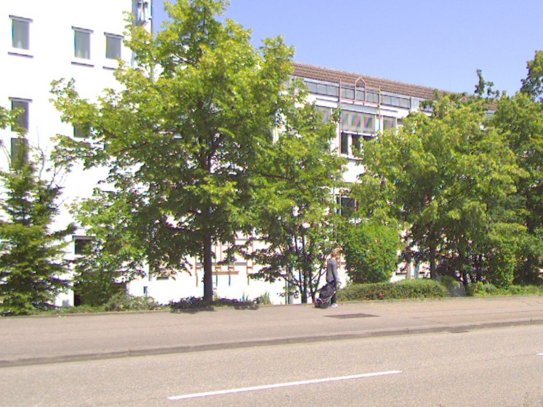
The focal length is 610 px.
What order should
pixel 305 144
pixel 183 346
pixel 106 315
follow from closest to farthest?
pixel 183 346 < pixel 106 315 < pixel 305 144

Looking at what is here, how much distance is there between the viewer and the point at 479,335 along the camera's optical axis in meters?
11.5

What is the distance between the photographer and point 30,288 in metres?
15.1

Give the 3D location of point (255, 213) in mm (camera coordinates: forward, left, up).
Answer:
(15959, 408, -245)

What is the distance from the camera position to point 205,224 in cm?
1598

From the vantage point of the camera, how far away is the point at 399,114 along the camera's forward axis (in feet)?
86.6

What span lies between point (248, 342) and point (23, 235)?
6.90 m

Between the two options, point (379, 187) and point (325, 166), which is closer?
point (325, 166)

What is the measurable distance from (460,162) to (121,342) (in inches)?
549

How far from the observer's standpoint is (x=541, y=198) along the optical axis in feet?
81.6

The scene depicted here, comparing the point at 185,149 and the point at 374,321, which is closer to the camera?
the point at 374,321

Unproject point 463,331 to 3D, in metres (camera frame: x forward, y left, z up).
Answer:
(12.38, -4.03, -2.56)

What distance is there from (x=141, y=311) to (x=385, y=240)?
27.5 ft

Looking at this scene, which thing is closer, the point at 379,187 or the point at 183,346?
the point at 183,346

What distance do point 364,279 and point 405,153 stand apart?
6431mm

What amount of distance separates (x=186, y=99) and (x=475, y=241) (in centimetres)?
1434

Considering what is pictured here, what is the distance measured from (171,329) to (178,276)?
46.8 feet

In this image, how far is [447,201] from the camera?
21.2 meters

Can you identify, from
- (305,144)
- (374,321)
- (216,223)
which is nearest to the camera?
(374,321)

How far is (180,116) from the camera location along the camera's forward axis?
55.4 feet

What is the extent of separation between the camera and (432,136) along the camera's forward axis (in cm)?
2060

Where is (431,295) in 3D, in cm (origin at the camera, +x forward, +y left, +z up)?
(1988, -535, -295)

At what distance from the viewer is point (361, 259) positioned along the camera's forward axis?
19284 mm
